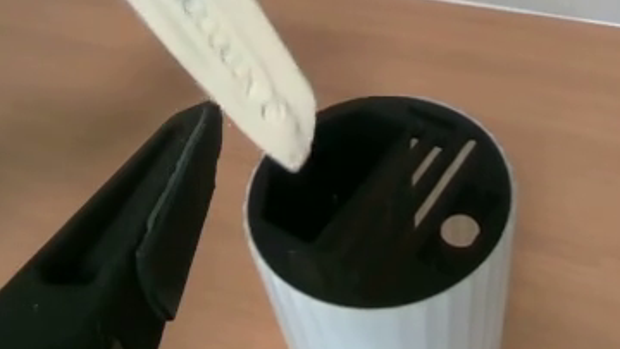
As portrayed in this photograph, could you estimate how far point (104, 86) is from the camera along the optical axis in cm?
77.7

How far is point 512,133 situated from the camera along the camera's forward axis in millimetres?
576

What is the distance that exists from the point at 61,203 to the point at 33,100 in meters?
0.221

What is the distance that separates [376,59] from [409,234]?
45.0cm

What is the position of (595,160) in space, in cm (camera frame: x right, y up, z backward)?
(28.7, 1.3, -53.2)

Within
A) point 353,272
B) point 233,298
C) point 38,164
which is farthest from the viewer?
point 38,164

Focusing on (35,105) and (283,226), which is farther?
(35,105)

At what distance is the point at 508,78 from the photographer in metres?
0.631

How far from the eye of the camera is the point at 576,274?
1.505 ft

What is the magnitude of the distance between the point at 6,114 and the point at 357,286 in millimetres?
656

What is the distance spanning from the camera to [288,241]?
0.992 feet

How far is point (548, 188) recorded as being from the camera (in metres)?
0.522

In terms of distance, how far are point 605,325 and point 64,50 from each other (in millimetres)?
779

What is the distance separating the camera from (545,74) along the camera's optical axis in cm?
62.1

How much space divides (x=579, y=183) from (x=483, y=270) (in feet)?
1.022

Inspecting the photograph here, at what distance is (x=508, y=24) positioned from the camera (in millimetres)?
678

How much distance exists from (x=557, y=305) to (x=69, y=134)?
57.9 cm

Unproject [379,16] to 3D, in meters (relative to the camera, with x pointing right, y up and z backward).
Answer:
(0.095, 0.214, -0.742)

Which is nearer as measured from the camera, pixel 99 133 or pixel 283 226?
pixel 283 226

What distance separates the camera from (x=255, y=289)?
0.512 m

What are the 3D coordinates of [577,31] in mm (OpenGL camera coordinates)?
(328, 175, -641)

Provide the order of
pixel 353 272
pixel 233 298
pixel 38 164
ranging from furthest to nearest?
pixel 38 164
pixel 233 298
pixel 353 272

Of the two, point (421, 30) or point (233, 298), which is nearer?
point (233, 298)
